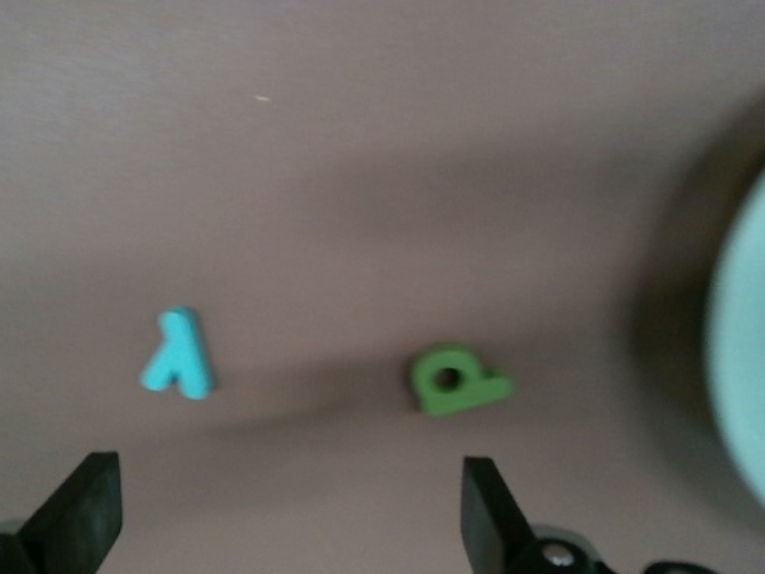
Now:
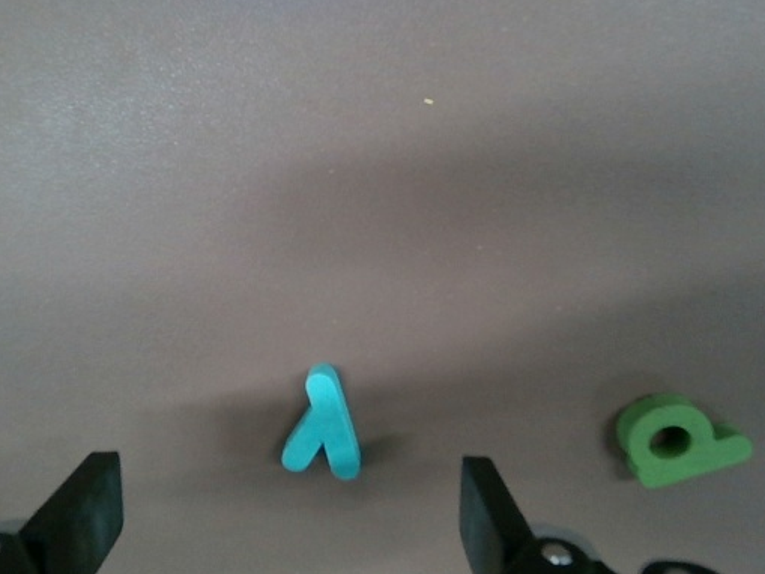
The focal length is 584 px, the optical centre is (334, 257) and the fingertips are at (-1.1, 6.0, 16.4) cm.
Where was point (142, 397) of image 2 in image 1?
[33, 324]
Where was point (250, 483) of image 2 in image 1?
[118, 399]
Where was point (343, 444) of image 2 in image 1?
[194, 371]
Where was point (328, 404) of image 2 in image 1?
[182, 339]
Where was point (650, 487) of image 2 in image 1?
[432, 417]
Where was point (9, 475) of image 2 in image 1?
out of view
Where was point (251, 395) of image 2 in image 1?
[120, 328]
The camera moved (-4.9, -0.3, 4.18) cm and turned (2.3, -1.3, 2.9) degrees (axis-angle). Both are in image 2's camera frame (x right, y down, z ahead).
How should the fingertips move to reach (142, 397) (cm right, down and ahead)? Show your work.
Same point in image 1: (33, 324)
Lens distortion: small
Without the rotation = (33, 324) rotated by (-2.3, 1.3, -2.9) degrees = (52, 362)
Parallax in x = 52 − 142 = -90 px
Pixels from centre = 52 − 334 = -282 px
Depth = (focal length × move right − pixels from centre × move ahead) ÷ parallax = (584 × (-4.9) − (-282) × 4.18) ÷ (-90) = (-2861.6 − (-1178.76)) ÷ (-90) = -1682.84 ÷ (-90) = 18.7 cm
Right of the camera = (x − centre x) × depth ÷ focal length = (142 − 334) × 18.7 ÷ 584 = -6.1 cm
Down from the camera = (y − centre y) × depth ÷ focal length = (397 − 257) × 18.7 ÷ 584 = 4.5 cm
Offset = (right, down, depth) − fingertips = (-6.1, 4.5, 18.7) − (-1.1, 6.0, 16.4) = (-5.0, -1.5, 2.3) cm
Would closing now pinch that exact spot? no
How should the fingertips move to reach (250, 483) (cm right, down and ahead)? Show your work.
Same point in image 1: (118, 399)
Lens distortion: small
Without the rotation = (118, 399) rotated by (-2.3, 1.3, -2.9) degrees = (139, 433)
Parallax in x = 139 − 250 = -111 px
Pixels from centre = 139 − 334 = -195 px
Depth = (focal length × move right − pixels from centre × move ahead) ÷ parallax = (584 × (-4.9) − (-195) × 4.18) ÷ (-111) = (-2861.6 − (-815.1)) ÷ (-111) = -2046.5 ÷ (-111) = 18.4 cm
Right of the camera = (x − centre x) × depth ÷ focal length = (250 − 334) × 18.4 ÷ 584 = -2.6 cm
Down from the camera = (y − centre y) × depth ÷ focal length = (483 − 257) × 18.4 ÷ 584 = 7.1 cm
Offset = (right, down, depth) − fingertips = (-2.6, 7.1, 18.4) − (-1.1, 6.0, 16.4) = (-1.5, 1.1, 2.0) cm
Would closing now pinch that exact spot? no
